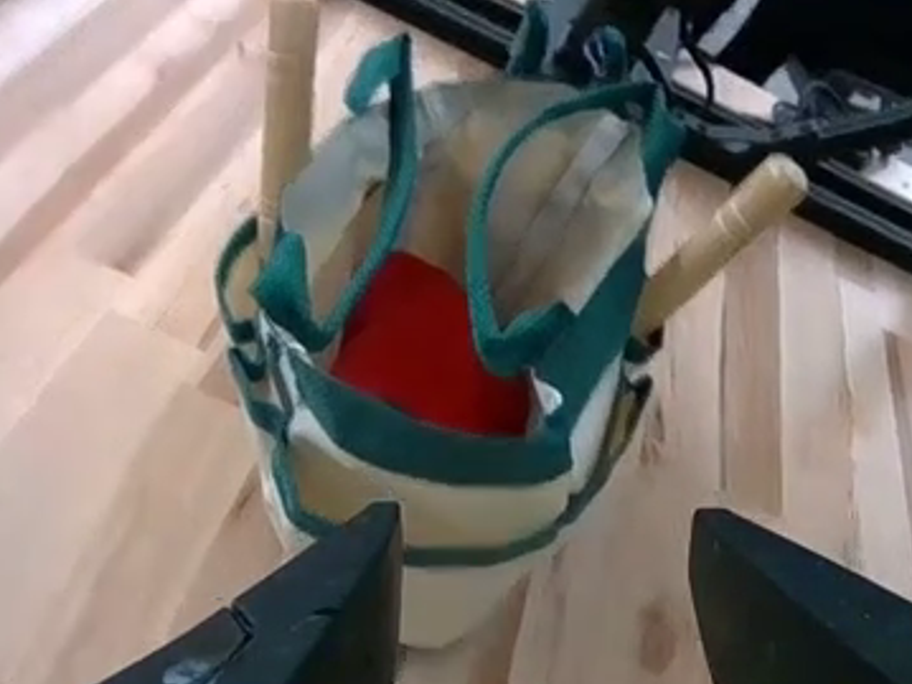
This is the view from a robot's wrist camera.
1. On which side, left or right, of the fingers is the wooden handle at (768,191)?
right
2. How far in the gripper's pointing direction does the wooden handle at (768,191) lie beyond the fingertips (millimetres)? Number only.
197
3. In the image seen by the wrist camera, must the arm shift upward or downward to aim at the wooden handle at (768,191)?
up
